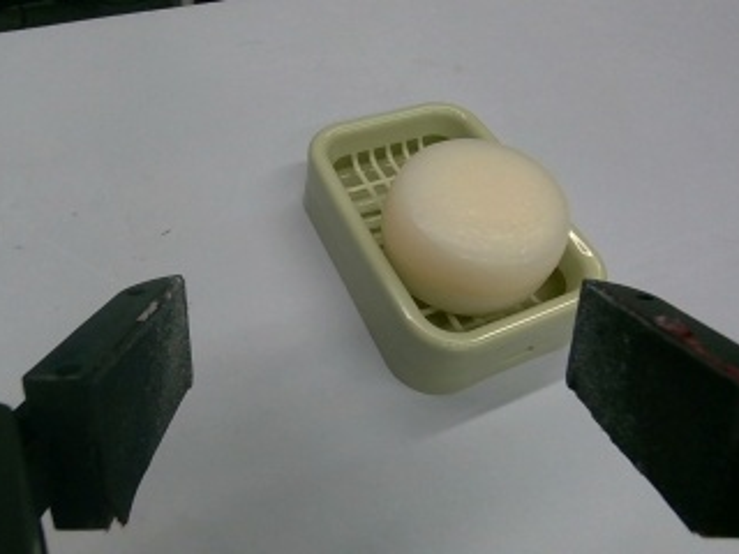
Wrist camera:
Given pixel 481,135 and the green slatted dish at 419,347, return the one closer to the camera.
The green slatted dish at 419,347
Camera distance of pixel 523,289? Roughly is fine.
18cm
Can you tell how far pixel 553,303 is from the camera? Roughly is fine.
18cm
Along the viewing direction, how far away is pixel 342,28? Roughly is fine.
33cm
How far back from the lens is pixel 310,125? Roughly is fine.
27cm
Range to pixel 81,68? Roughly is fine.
27cm
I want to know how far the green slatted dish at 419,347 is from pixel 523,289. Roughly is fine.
4cm
